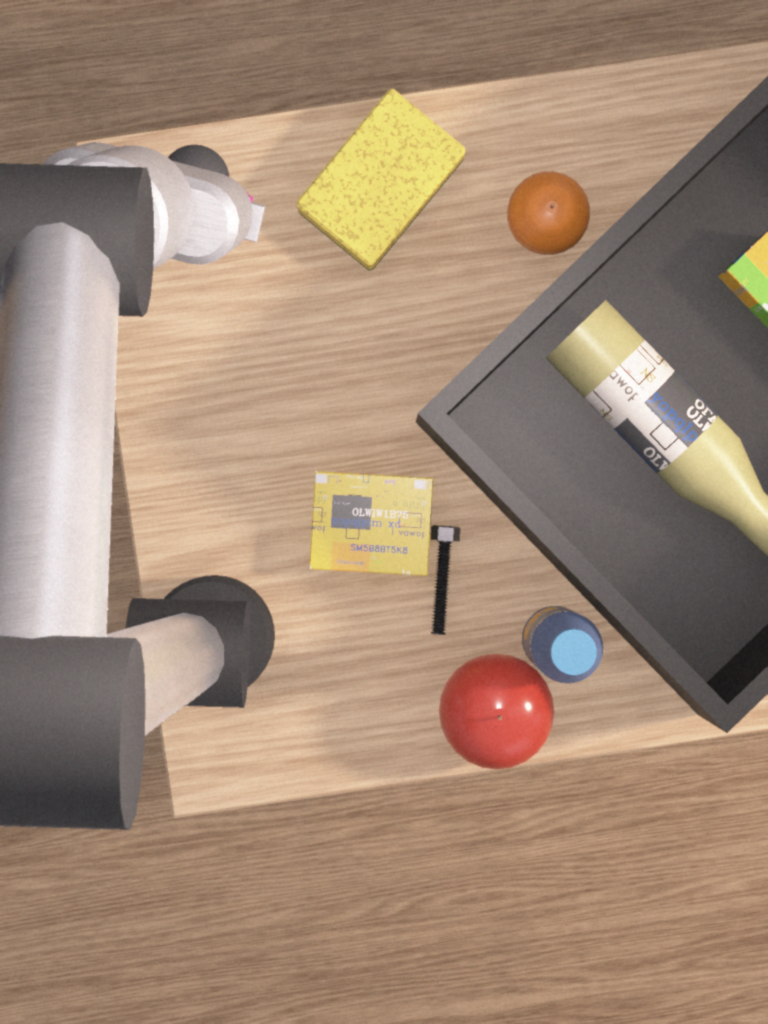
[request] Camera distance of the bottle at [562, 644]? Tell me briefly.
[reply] Close to 1.26 m.
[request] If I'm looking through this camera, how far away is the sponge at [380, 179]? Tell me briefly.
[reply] It's 1.37 m away.
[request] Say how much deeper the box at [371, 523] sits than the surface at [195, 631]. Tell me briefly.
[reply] The box at [371, 523] is 0.29 m farther back.
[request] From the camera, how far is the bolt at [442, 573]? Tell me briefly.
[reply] Looks like 1.39 m.
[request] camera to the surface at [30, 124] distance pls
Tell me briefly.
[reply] Its depth is about 2.09 m.
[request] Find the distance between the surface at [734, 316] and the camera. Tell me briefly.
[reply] Depth: 1.40 m.
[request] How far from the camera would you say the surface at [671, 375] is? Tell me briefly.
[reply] Close to 1.35 m.
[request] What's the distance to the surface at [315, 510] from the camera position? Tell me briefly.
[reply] It's about 1.37 m away.
